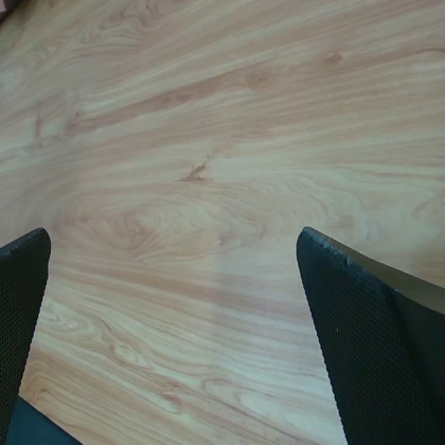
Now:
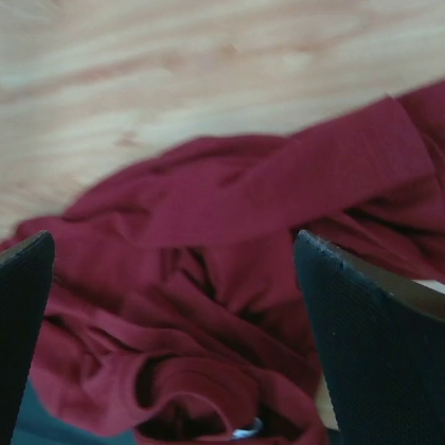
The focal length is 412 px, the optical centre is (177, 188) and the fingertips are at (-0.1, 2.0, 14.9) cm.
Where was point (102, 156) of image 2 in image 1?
[166, 193]
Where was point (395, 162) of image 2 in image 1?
out of view
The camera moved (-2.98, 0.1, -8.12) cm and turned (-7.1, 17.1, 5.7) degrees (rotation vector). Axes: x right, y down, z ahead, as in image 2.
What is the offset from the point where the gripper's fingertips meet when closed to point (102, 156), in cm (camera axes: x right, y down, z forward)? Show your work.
In image 1: (166, 193)
Lens distortion: small
Corrected for the turn = (166, 193) rotated by (7.1, -17.1, -5.7) degrees = (36, 148)
Disparity in x = 36 − 102 = -66 px
Pixels from centre = 36 − 177 = -141 px
Depth = (focal length × move right − pixels from centre × move ahead) / disparity = (412 × (-2.98) − (-141) × (-8.12)) / (-66) = (-1227.76 − 1144.92) / (-66) = -2372.68 / (-66) = 35.9 cm
Right of the camera = (x − centre x) × depth / focal length = (102 − 177) × 35.9 / 412 = -6.5 cm
Down from the camera = (y − centre y) × depth / focal length = (156 − 188) × 35.9 / 412 = -2.8 cm
From the fingertips = (right, down, depth) − fingertips = (-6.5, -2.8, 35.9) − (-0.1, 2.0, 14.9) = (-6.4, -4.8, 21.0) cm
Is that point where the fingertips would close? no
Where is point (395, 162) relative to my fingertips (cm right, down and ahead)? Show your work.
In image 1: out of view, so can't triangulate
Depth by eye ≈ 21.6 cm
Right of the camera ≈ 11.6 cm
Down from the camera ≈ -1.4 cm
From the fingertips = (right, down, depth) − fingertips = (11.6, -1.4, 21.6) − (-0.1, 2.0, 14.9) = (11.7, -3.4, 6.7) cm
Is that point where the fingertips would close? no
